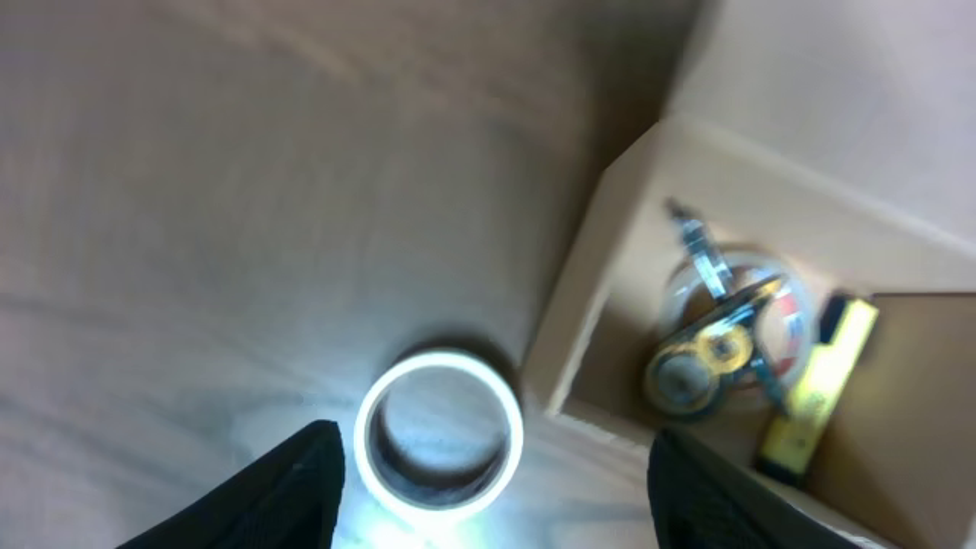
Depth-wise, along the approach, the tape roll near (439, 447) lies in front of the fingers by 15 cm.
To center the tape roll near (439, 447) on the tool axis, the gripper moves 3 cm to the left and 15 cm down.
